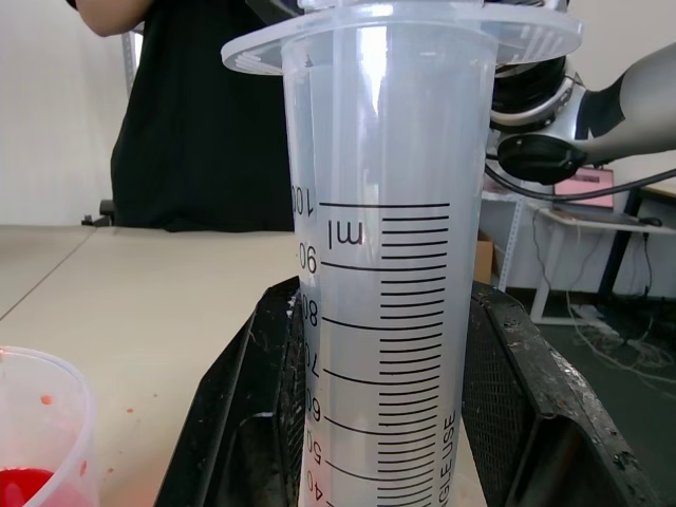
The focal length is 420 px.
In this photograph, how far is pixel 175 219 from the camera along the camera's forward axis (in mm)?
651

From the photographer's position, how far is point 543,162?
0.331 meters

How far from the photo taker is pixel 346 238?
0.071 meters

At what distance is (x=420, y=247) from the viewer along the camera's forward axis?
70mm

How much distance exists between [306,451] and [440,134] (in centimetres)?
7.3

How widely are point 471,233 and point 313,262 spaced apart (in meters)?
0.029

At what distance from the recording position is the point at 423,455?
8.3 cm

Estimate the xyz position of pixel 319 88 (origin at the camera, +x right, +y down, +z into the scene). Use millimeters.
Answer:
(-3, -28, 69)

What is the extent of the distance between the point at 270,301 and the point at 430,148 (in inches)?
1.60

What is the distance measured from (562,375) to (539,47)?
2.29 inches

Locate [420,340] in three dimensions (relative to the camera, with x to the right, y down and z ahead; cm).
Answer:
(1.5, 1.5, 7.5)

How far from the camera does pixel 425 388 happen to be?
7.8 centimetres

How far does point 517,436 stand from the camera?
6.1 cm

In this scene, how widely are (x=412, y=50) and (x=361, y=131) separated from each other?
0.048 feet

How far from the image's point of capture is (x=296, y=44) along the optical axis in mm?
71

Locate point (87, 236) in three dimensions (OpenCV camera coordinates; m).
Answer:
(-0.368, -0.032, 0.602)

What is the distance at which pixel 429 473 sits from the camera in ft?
0.280

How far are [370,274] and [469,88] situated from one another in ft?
0.116
